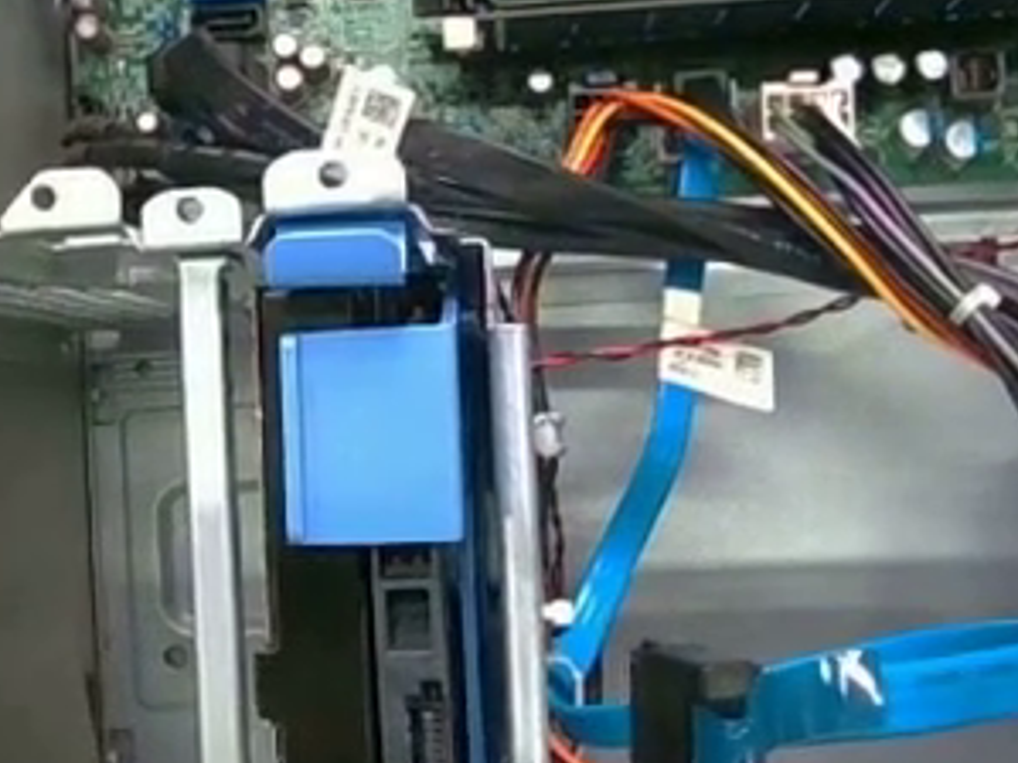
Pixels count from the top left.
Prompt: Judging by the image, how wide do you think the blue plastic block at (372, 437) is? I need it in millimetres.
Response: 22 mm.

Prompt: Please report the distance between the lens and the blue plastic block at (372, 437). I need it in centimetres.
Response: 16.5 cm.

